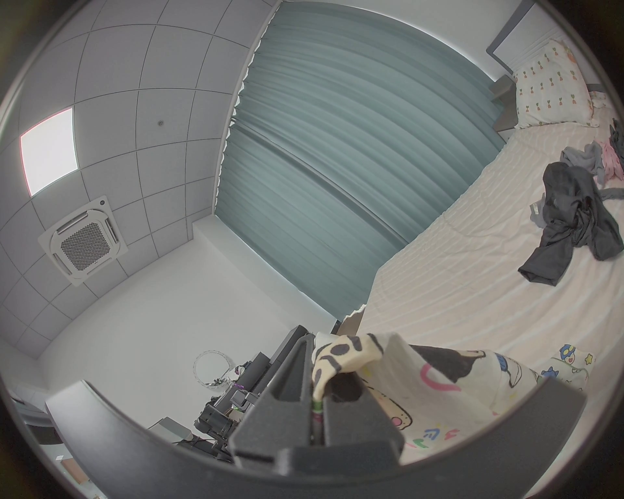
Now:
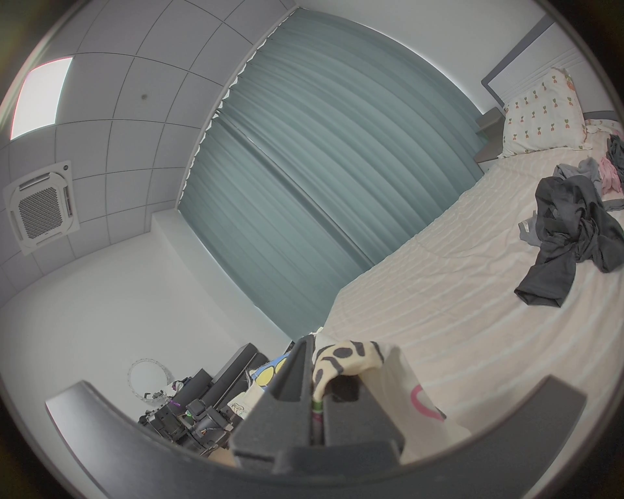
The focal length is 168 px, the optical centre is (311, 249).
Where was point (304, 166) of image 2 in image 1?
[329, 158]
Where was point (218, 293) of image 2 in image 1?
[265, 284]
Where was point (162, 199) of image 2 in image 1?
[200, 208]
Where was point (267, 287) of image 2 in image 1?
[309, 273]
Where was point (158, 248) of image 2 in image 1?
[204, 252]
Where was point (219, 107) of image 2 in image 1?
[234, 115]
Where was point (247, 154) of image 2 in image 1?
[272, 155]
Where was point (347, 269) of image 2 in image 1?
[383, 249]
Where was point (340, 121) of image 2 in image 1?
[355, 109]
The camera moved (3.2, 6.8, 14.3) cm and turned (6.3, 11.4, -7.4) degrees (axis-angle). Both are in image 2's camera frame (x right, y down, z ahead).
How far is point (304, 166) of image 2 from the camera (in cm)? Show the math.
Match in image 1: (329, 158)
Lens distortion: too large to triangulate
Depth by eye ≈ 143.9 cm
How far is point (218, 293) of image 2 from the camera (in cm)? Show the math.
Match in image 1: (265, 284)
Lens distortion: too large to triangulate
Depth by eye ≈ 203.8 cm
